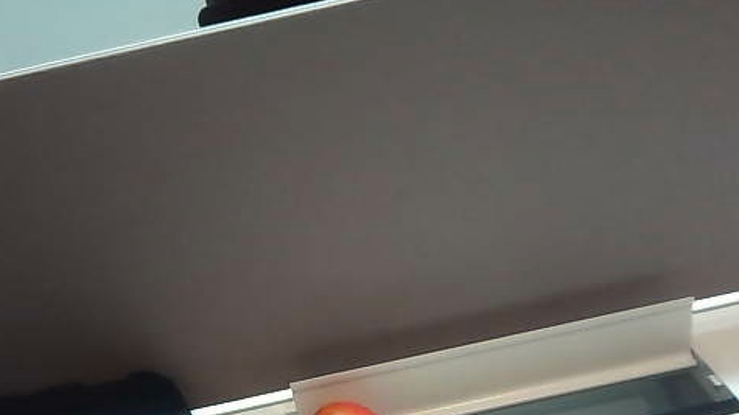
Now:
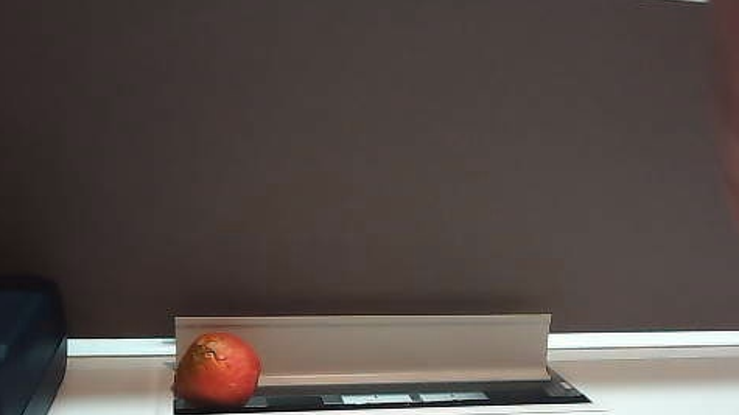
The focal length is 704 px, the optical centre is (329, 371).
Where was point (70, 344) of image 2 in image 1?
[196, 413]
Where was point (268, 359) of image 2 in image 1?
[391, 406]
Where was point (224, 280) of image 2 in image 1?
[330, 331]
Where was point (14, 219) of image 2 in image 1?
[117, 326]
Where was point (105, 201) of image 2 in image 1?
[197, 290]
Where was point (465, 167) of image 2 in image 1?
[580, 163]
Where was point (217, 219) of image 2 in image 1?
[312, 280]
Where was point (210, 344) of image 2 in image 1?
out of view
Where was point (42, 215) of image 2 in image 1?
[142, 316]
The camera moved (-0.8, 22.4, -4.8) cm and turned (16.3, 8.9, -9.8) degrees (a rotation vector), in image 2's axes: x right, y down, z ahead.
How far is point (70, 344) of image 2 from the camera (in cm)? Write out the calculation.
In image 1: (196, 413)
Lens distortion: small
With the camera's turn undone = (196, 413) rotated by (-16.3, -8.9, 9.8) degrees = (43, 593)
Shift in y = 593 - 344 = 249 px
Pixels from centre = 593 - 371 = 222 px
Depth = (focal length * move down - pixels from centre * move ahead) / shift = (704 * 22.4 - 222 * (-4.8)) / 249 = (15769.6 - (-1065.6)) / 249 = 16835.2 / 249 = 67.6 cm
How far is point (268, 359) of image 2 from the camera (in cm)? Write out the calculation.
In image 1: (391, 406)
Lens distortion: small
With the camera's turn undone = (391, 406) rotated by (-16.3, -8.9, 9.8) degrees = (256, 616)
Shift in y = 616 - 359 = 257 px
Pixels from centre = 616 - 371 = 245 px
Depth = (focal length * move down - pixels from centre * move ahead) / shift = (704 * 22.4 - 245 * (-4.8)) / 257 = (15769.6 - (-1176)) / 257 = 16945.6 / 257 = 65.9 cm
